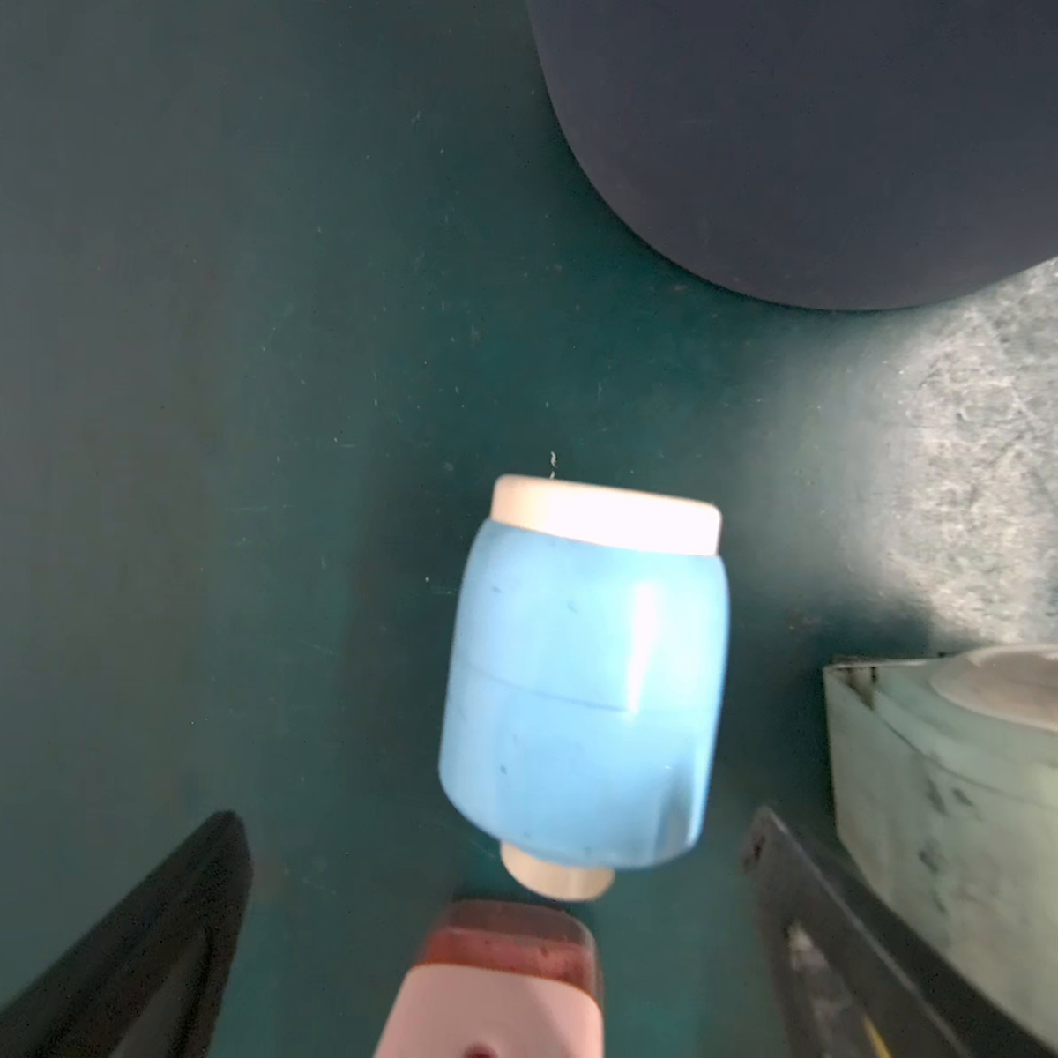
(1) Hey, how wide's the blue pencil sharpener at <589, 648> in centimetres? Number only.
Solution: 5.4
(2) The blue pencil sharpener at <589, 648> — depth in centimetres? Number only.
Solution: 10.9
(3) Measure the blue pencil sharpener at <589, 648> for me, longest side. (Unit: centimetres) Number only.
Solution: 8.1
